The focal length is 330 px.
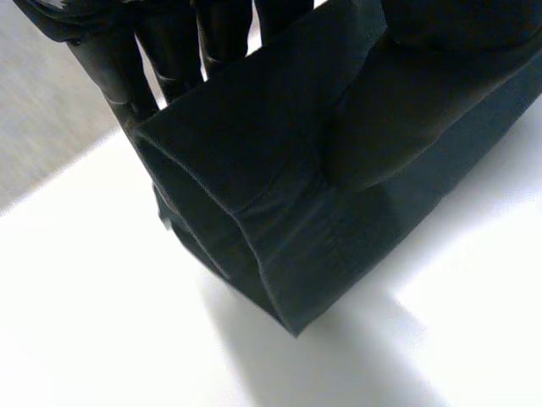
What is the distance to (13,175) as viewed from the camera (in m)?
0.587

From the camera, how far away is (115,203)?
485 millimetres

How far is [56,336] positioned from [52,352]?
0.017 m

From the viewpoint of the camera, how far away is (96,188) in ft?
1.722

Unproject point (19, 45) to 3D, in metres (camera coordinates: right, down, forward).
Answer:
(-0.404, -0.257, 0.528)

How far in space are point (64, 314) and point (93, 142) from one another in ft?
1.218

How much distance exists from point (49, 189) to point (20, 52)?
222mm

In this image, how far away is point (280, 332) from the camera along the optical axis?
310 millimetres

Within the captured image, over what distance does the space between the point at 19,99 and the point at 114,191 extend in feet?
0.803

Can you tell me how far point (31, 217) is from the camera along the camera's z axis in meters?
0.517

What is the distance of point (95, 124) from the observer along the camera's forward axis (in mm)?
626

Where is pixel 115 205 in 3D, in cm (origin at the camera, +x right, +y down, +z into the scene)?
(-22.7, -0.1, 48.2)

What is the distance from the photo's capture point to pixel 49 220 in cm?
49.8

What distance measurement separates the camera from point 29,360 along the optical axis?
34.9 cm
